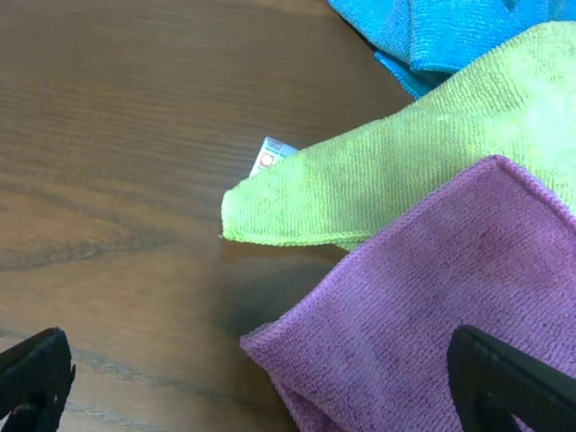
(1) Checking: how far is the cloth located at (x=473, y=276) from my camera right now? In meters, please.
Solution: 0.164 meters
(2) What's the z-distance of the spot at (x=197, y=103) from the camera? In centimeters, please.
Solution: 22.8 centimeters
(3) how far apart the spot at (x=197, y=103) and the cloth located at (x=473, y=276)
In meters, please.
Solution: 0.171 meters
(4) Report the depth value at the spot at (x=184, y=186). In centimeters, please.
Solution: 20.4 centimeters
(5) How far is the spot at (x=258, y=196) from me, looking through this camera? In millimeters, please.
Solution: 195 millimeters
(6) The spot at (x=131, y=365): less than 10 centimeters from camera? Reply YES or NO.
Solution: NO
